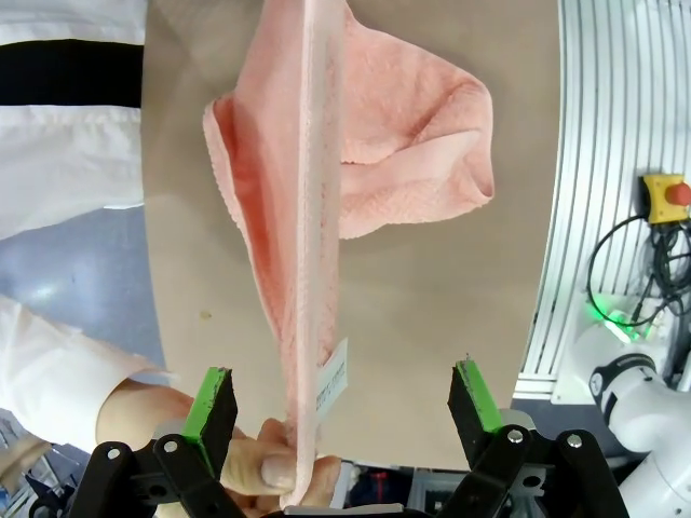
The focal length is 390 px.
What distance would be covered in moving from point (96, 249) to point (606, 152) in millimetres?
2011

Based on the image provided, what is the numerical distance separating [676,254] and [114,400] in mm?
845

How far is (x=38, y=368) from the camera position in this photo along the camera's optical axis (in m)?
0.200

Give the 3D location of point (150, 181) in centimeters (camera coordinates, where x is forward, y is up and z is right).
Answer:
(54.2, 12.9, -29.8)

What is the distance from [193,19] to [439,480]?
1951mm

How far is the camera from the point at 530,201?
0.459m

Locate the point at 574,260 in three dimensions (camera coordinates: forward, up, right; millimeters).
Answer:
(603, 9, 403)

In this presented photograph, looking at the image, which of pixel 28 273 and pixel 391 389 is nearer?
pixel 391 389

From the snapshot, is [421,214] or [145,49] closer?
[421,214]

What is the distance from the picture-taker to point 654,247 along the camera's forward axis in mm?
557

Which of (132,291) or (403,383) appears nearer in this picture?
(403,383)

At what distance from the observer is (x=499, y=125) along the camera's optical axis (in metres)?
0.438

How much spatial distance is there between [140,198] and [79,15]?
317 millimetres

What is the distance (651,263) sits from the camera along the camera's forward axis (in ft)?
1.872

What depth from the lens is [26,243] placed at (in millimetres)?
1761

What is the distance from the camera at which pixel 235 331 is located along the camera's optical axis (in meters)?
0.595

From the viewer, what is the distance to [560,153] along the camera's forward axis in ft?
1.822
